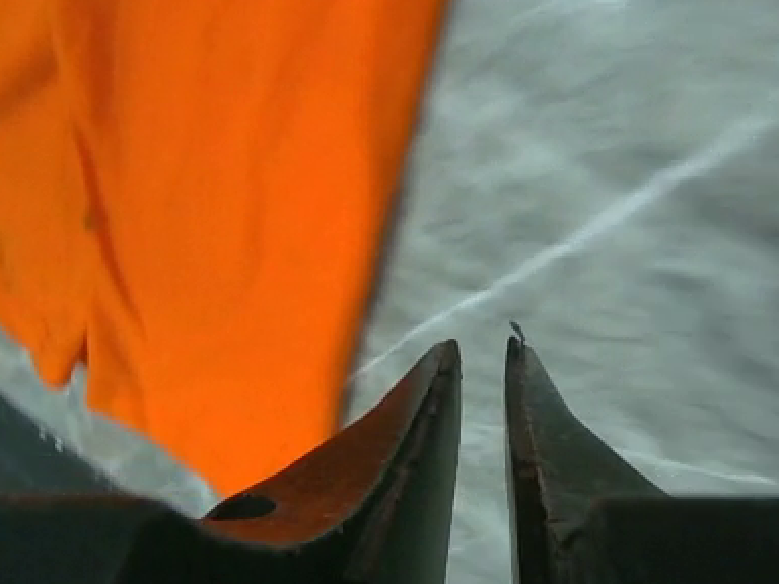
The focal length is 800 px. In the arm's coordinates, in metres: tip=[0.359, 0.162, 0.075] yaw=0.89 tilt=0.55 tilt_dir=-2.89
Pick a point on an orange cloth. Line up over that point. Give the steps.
Orange cloth: pixel (143, 3)
Where the gripper would land: (597, 222)
Error right in the picture ~ -0.135 m
Error up in the picture ~ 0.040 m
Picture right, in the arm's axes = (cos(yaw), sin(yaw)) = (cos(0.89), sin(0.89)) = (0.629, 0.777)
Picture up, in the arm's axes = (-sin(yaw), cos(yaw)) = (-0.777, 0.629)
Move = error right * picture right + error up * picture up = -0.135 * (0.629, 0.777) + 0.040 * (-0.777, 0.629) = (-0.116, -0.080) m
Target = tip + move = (0.359, 0.162) + (-0.116, -0.080) = (0.243, 0.082) m
Distance to move = sqrt((-0.116)**2 + (-0.080)**2) = 0.141 m
Lined up before moving (within 0.02 m)? 0.141 >= 0.02, so no
